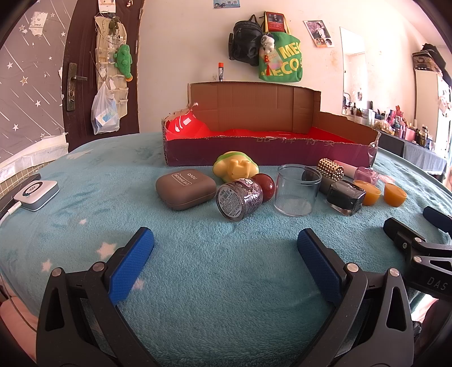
Q1. Looking at the brown case at column 184, row 189, how wide is it? Answer in cm. No need to be exact. Answer in JSON.
A1. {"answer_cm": 5}

Q2. The cardboard box at column 276, row 124 — depth? Answer in cm. No need to be exact. Answer in JSON.
A2. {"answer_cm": 46}

